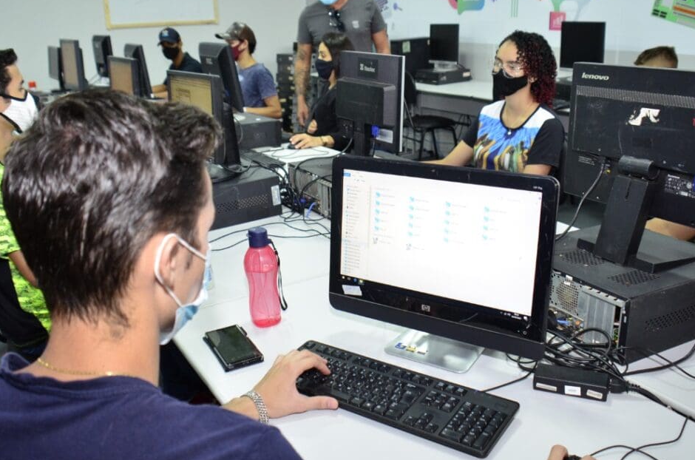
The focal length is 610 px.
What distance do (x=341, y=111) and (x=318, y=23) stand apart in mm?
2220

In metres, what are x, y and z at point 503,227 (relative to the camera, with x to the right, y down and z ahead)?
(0.31, -0.01, 1.21)

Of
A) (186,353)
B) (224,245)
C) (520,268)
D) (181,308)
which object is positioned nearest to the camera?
(181,308)

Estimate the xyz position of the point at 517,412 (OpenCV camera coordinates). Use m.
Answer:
(0.33, 0.35, 1.17)

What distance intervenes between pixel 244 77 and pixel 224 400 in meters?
3.38

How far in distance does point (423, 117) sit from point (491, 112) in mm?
2676

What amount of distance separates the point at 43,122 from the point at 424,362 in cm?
93

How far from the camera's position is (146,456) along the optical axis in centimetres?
63

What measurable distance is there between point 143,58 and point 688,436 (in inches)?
149

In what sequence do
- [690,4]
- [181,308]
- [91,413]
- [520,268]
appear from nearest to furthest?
1. [91,413]
2. [181,308]
3. [520,268]
4. [690,4]

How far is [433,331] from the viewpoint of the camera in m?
1.35

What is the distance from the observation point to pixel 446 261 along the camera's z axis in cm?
129

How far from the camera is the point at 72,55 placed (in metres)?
5.02

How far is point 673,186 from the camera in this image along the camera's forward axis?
1.43 metres

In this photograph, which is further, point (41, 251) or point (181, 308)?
point (181, 308)

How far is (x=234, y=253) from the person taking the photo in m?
2.05

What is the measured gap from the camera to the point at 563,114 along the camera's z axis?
3.94 m

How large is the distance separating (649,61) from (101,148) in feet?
10.2

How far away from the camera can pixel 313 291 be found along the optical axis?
1741mm

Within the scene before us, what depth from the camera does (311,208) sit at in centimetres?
241

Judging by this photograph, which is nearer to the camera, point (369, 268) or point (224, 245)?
point (369, 268)

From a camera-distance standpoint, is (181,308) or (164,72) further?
(164,72)

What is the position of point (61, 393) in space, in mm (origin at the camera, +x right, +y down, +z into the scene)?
(-304, 174, 649)
